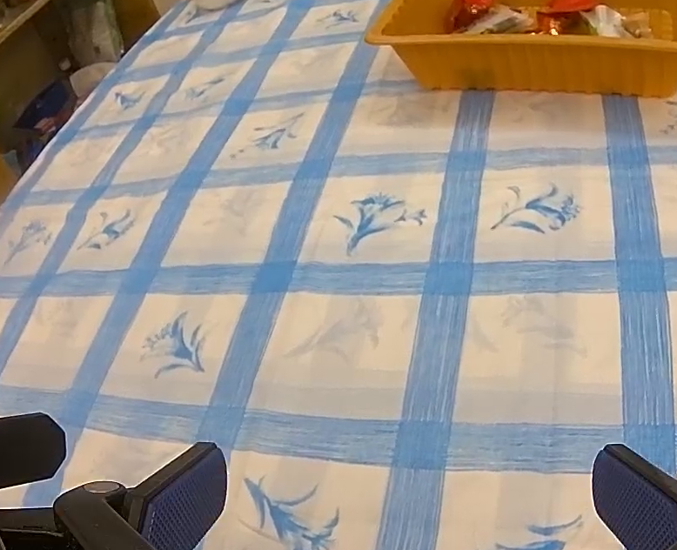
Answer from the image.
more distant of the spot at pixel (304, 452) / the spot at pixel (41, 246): the spot at pixel (41, 246)
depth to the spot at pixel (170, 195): 55cm
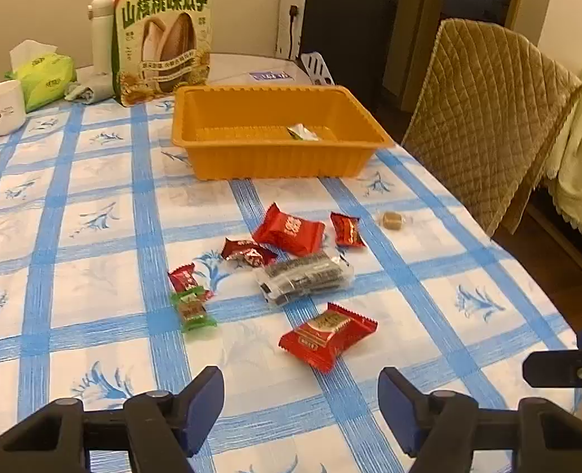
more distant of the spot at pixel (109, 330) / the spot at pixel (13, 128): the spot at pixel (13, 128)
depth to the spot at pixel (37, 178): 50cm
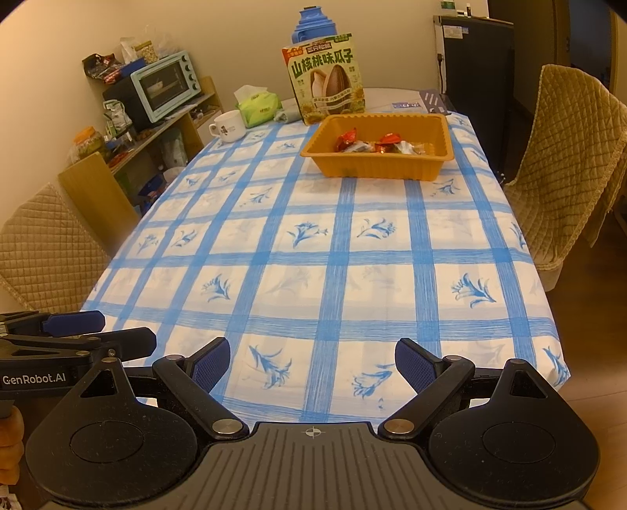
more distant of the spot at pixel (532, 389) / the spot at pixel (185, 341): the spot at pixel (185, 341)
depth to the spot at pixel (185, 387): 7cm
